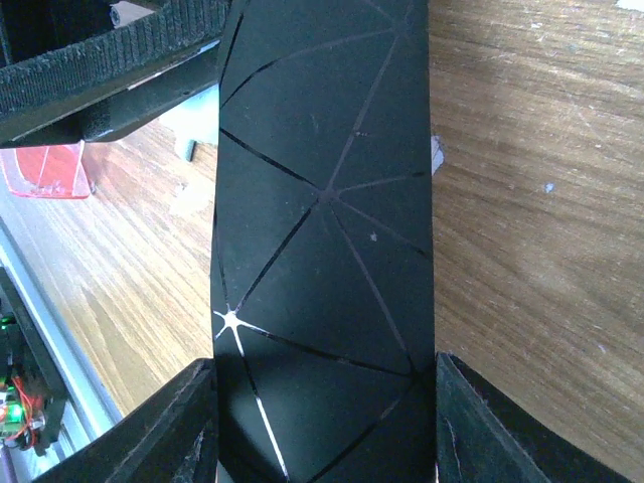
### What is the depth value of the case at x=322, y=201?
About 8.5 cm.

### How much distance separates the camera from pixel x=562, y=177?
It's about 9.6 cm away.

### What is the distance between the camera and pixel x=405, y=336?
8.3 cm.

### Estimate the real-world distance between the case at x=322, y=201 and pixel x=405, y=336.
Around 3.3 cm.

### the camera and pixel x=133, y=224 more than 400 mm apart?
no

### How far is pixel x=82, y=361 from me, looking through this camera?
Somewhere near 28.2 cm.

